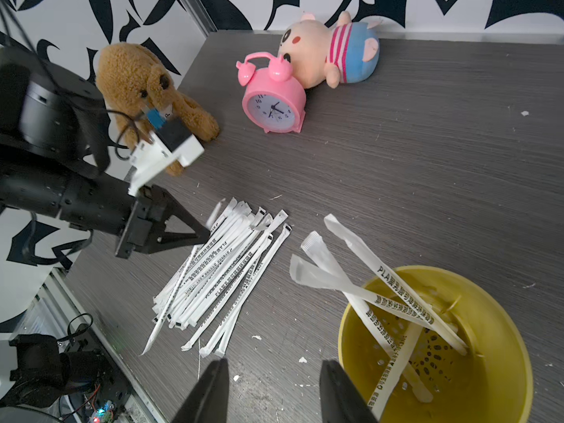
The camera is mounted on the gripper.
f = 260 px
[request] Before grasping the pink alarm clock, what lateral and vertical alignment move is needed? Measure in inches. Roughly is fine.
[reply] 0 inches to the left, then 3 inches up
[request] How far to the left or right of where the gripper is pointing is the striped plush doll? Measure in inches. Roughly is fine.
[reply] 3 inches to the right
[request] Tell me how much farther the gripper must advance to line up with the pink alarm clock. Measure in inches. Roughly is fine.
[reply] 15 inches
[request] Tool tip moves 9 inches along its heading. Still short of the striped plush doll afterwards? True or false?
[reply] True
